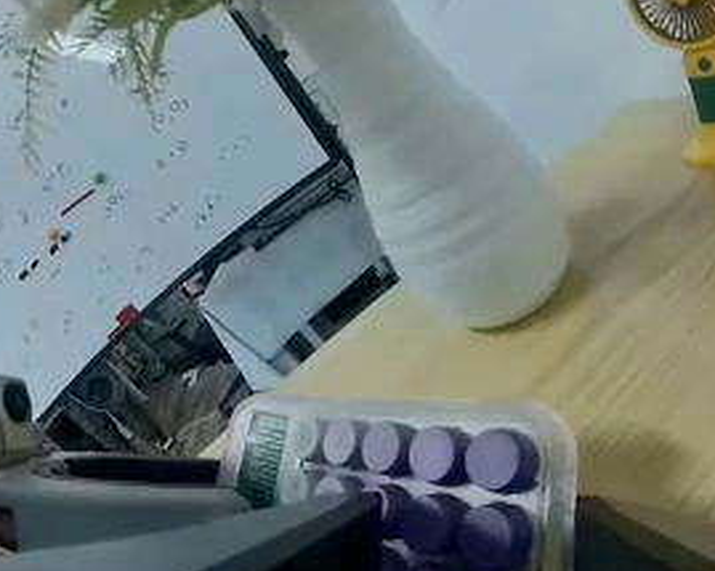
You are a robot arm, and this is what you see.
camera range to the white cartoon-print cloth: Not in view.
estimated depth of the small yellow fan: 157 mm.
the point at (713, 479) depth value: 81 mm.
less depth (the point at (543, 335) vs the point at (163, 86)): The point at (543, 335).
